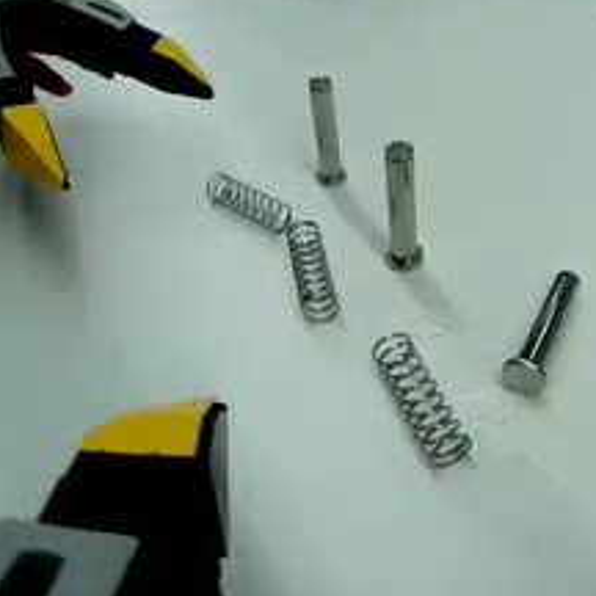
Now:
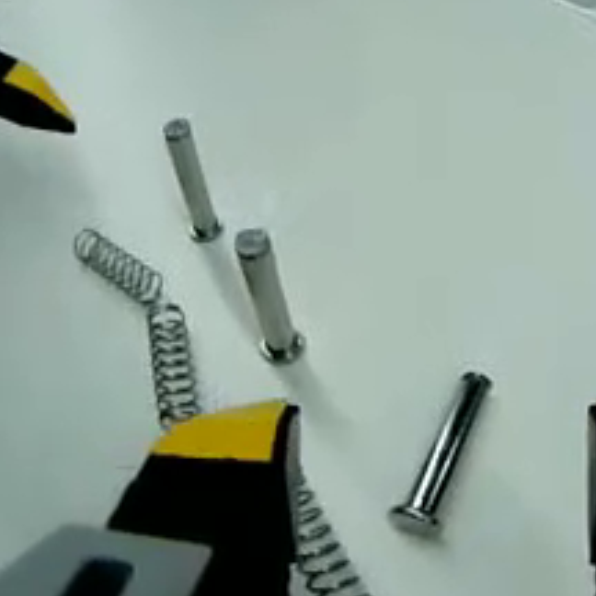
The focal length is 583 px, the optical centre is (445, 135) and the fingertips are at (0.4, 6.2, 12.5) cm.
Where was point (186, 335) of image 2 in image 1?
[321, 246]
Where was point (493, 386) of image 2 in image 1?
[581, 286]
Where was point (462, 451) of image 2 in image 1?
[557, 326]
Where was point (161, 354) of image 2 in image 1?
[302, 256]
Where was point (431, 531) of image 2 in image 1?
[535, 386]
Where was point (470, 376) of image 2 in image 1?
[565, 273]
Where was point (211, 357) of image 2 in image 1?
[338, 266]
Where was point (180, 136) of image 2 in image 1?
[323, 89]
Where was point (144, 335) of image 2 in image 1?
[279, 251]
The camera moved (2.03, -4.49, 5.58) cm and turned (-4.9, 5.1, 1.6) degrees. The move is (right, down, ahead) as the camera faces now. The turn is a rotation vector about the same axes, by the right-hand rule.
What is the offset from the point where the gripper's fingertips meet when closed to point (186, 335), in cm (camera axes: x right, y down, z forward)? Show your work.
In image 1: (321, 246)
Lens distortion: too large to triangulate
Depth ~ 19.5 cm
Right of the camera ~ -9.8 cm
Down from the camera ~ 7.5 cm
Offset = (right, down, depth) - fingertips = (-9.8, 7.5, 19.5) - (0.4, 6.2, 12.5) = (-10.2, 1.3, 7.0) cm
Between the fingers? no
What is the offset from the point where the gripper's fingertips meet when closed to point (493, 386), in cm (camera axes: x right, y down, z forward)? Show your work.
In image 1: (581, 286)
Lens distortion: large, but it mostly cancels out here
With the camera's turn undone = (581, 286) rotated by (4.9, -5.1, -1.6) degrees = (529, 229)
Shift in y = 229 - 386 = -157 px
Pixels from centre = 229 - 135 = 94 px
Depth = (focal length * move down - pixels from centre * move ahead) / shift = (583 * (-4.49) - 94 * 5.58) / (-157) = (-2617.67 - 524.52) / (-157) = -3142.19 / (-157) = 20.0 cm
Right of the camera ~ 1.7 cm
Down from the camera ~ 9.2 cm
Offset = (right, down, depth) - fingertips = (1.7, 9.2, 20.0) - (0.4, 6.2, 12.5) = (1.3, 3.0, 7.5) cm
Between the fingers? no
